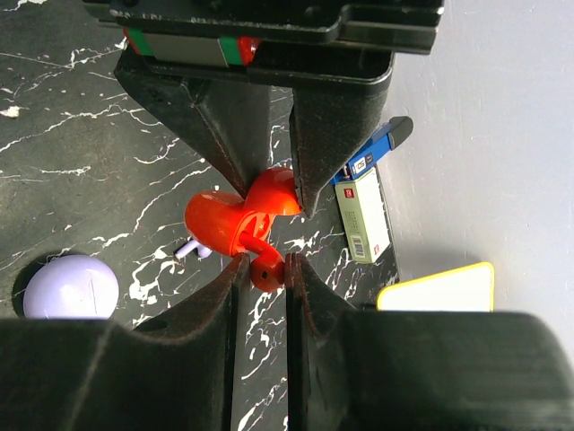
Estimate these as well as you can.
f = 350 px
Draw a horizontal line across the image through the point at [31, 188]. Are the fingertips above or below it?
below
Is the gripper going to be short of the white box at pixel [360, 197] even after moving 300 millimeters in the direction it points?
no
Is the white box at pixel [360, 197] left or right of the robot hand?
right
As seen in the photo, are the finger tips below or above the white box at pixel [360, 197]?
below
